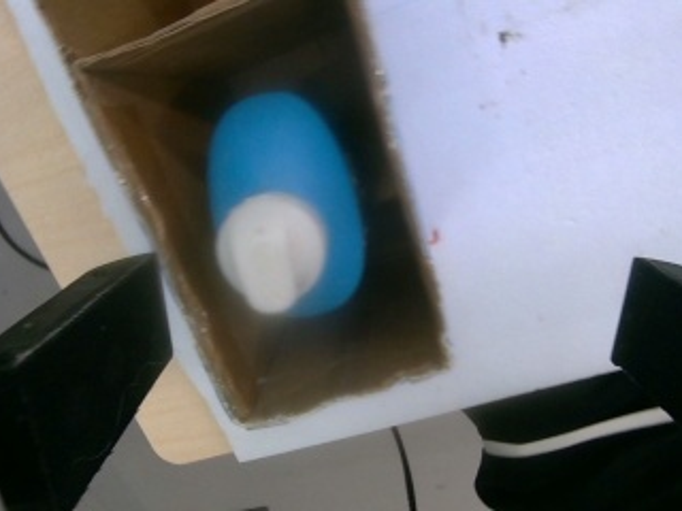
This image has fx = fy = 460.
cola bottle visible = no
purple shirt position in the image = not in this picture
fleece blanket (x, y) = not in the image
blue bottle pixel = (286, 201)
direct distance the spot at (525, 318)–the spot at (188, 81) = 27.9 centimetres
